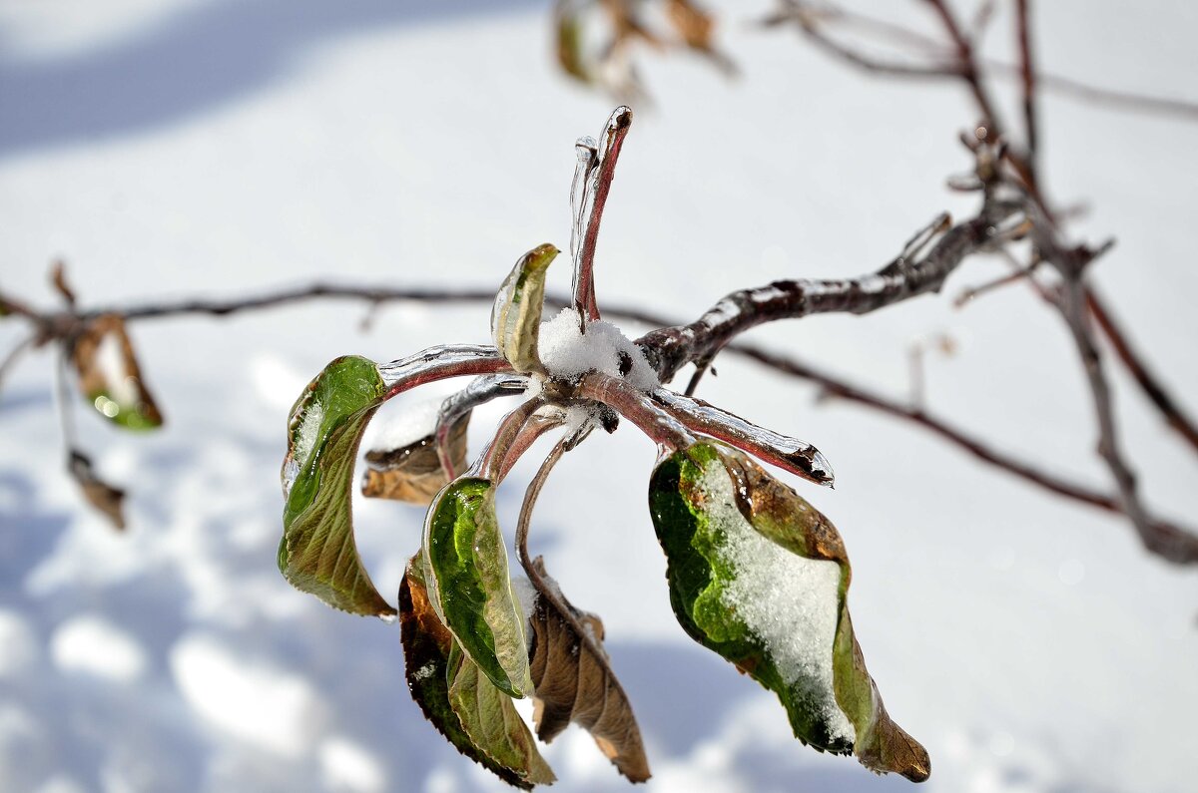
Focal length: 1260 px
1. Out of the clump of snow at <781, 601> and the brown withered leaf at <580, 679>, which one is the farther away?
the brown withered leaf
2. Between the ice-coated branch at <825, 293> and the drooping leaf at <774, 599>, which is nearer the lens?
the drooping leaf
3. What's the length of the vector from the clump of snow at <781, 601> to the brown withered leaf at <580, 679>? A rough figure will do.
6cm
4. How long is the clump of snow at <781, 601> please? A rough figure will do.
5cm
